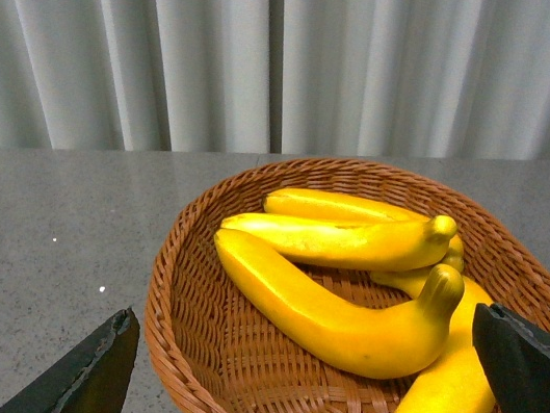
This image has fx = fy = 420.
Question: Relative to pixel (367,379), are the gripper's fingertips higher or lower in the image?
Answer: higher

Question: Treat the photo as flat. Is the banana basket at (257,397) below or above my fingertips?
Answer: below

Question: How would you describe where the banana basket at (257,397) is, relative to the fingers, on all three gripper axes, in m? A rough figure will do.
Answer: left 0.01 / down 0.15 / forward 0.09

